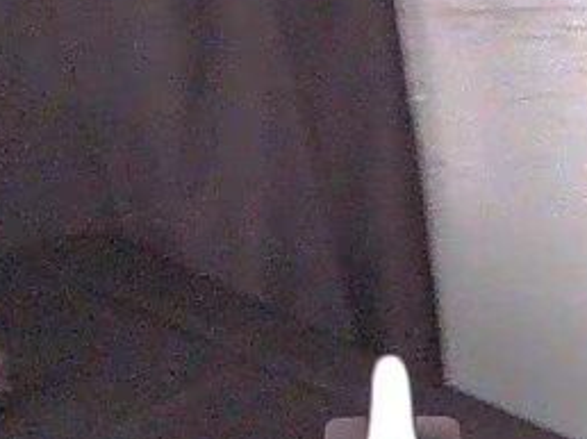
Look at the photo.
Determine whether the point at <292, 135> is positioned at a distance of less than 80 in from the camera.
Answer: Yep.
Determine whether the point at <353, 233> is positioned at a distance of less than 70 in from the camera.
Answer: Yep.
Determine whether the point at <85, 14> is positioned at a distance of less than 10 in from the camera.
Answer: Nope.
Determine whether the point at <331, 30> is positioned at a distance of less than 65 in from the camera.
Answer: Yep.
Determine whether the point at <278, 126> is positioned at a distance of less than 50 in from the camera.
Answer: Yep.
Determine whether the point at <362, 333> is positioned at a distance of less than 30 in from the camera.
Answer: Nope.
